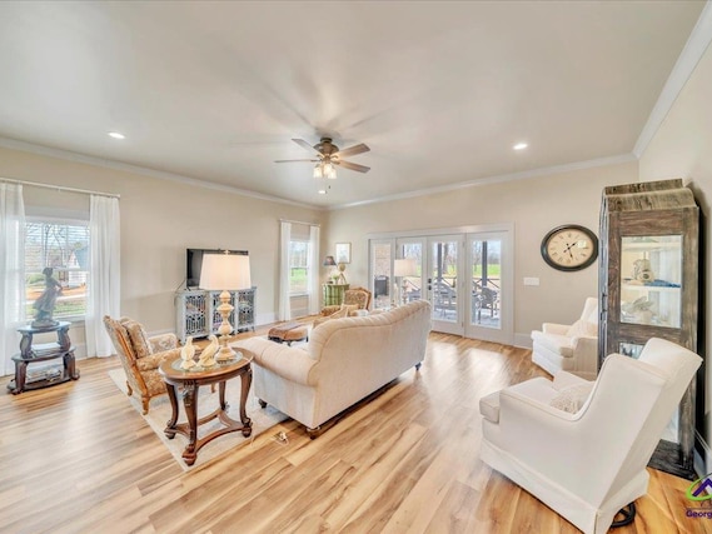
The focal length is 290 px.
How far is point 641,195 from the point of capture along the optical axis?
2.16 meters

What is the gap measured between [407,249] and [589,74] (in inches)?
164

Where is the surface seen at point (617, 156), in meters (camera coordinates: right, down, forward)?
(3.62, -1.52, 4.05)

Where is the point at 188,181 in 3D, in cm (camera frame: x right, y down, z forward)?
(-301, -152, 507)

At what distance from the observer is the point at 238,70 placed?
224cm

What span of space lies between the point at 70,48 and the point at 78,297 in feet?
11.3

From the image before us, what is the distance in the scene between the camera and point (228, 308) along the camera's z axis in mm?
2229

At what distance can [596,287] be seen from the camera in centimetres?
428

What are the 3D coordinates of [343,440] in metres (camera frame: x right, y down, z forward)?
(-0.10, 1.39, 2.29)

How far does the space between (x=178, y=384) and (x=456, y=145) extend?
3.86 m

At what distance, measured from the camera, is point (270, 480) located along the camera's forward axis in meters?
1.87

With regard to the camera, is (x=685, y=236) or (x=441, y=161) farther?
(x=441, y=161)

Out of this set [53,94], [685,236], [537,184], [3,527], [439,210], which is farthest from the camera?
[439,210]

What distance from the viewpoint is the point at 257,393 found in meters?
2.76

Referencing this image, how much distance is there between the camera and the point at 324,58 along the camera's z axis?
2.09 metres

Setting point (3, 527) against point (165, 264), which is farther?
point (165, 264)

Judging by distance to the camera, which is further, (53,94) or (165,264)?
(165,264)

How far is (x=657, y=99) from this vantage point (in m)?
2.66

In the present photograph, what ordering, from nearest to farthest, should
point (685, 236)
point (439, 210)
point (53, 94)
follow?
point (685, 236)
point (53, 94)
point (439, 210)

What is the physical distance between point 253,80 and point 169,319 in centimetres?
429

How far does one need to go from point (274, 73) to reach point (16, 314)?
4.30m

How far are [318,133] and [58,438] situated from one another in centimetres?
367

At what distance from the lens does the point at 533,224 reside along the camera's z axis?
4729mm
